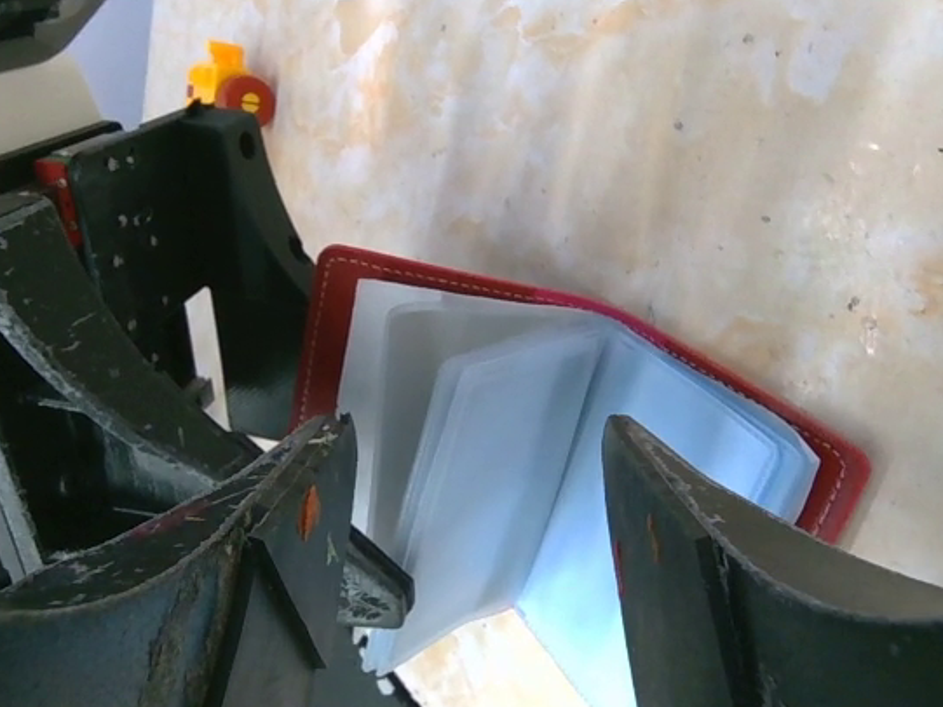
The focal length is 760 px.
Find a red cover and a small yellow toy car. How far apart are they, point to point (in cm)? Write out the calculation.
Red cover: pixel (347, 265), depth ≈ 19.7 cm
Small yellow toy car: pixel (223, 86), depth ≈ 37.5 cm
Gap in the image plane ≈ 14.2 cm
Depth gap = 37.5 - 19.7 = 17.8 cm
Straight-line distance = √(gap in the image plane² + depth gap²) = √(14.2² + 17.8²) = 22.8 cm
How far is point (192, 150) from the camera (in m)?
0.200
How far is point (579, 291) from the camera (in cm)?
22.0
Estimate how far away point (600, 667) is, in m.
0.208
